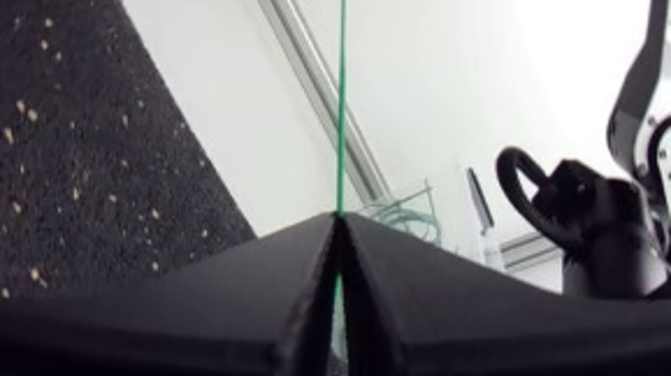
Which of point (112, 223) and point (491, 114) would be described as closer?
point (112, 223)

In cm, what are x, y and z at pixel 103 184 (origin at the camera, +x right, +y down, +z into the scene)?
(-13.4, 0.2, 28.7)

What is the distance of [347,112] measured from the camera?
76.7 cm

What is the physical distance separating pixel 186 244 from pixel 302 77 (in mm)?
436

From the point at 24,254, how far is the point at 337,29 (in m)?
0.60

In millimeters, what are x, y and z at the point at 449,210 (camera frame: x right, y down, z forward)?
(125, 27, 579)

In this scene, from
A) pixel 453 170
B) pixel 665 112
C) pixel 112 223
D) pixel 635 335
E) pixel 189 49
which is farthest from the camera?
pixel 453 170

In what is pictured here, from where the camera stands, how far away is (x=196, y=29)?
48.4 cm

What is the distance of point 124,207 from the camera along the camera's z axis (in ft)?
0.98

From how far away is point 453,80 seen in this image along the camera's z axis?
29.76 inches

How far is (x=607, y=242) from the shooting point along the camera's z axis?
9.59 inches

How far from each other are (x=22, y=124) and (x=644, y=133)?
33.1 centimetres

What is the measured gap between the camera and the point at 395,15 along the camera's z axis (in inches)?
28.12

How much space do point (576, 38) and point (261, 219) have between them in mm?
538

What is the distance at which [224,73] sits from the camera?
518 millimetres

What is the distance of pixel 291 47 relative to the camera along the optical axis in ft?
2.34

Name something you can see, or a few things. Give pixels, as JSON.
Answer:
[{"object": "tie", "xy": [342, 63]}]

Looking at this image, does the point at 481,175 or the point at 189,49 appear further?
the point at 481,175
